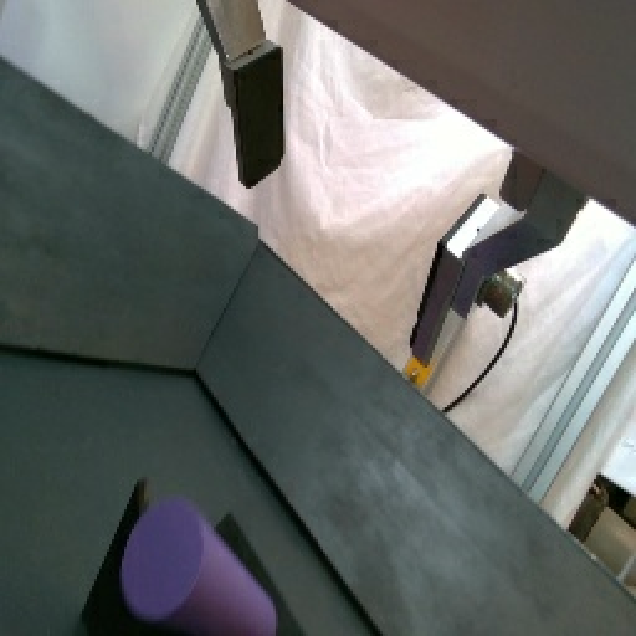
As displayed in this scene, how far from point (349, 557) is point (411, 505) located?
0.269 feet

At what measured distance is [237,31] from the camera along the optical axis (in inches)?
5.25

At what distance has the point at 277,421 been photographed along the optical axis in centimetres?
47.6

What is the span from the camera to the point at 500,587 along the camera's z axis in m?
0.380

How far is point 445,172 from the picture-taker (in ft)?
1.994

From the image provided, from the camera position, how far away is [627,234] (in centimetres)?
50.2

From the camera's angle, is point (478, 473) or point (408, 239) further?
point (408, 239)

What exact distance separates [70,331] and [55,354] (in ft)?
0.069

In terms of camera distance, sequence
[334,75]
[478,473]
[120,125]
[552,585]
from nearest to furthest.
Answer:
[552,585], [478,473], [334,75], [120,125]

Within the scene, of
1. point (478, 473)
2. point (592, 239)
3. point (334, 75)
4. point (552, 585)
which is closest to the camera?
point (552, 585)

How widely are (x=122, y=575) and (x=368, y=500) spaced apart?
319mm

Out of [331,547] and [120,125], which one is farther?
[120,125]

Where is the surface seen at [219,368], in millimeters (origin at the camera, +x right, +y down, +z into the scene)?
(-121, 48, 521)

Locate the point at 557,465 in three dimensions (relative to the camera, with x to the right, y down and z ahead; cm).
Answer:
(29.7, 13.1, 46.3)

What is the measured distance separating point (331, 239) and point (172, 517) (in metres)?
0.564

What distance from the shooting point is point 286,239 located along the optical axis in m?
0.742

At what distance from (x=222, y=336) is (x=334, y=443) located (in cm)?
19.9

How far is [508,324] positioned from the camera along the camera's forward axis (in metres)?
0.563

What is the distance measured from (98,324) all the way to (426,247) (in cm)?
46.1

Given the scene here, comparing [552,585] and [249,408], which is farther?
[249,408]

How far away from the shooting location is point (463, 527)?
0.410 metres

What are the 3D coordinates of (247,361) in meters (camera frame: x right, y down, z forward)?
(-0.085, 0.041, 0.526)

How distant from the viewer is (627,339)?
461 mm
